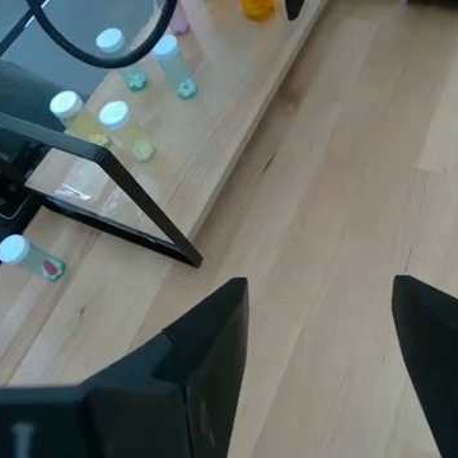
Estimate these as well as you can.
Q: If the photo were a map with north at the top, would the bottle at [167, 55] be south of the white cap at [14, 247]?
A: no
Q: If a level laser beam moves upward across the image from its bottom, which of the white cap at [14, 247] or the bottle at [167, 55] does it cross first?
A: the white cap
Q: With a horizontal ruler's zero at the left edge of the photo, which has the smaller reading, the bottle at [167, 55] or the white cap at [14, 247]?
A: the white cap
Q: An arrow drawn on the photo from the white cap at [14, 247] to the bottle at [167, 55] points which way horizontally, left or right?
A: right
